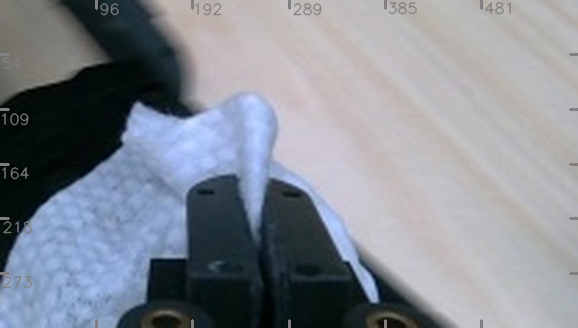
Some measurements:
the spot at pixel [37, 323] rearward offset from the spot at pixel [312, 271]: 2.1 centimetres.
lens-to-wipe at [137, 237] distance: 10.1 centimetres.
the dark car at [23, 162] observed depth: 12.8 centimetres.
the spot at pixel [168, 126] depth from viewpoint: 11.0 centimetres.
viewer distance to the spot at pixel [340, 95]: 19.8 centimetres.
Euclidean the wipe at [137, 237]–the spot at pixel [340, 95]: 11.1 centimetres.
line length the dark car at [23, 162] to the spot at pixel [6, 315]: 3.9 centimetres.
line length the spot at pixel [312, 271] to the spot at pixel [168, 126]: 4.6 centimetres.
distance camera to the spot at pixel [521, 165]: 19.5 centimetres.
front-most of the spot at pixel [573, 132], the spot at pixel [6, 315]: The spot at pixel [6, 315].
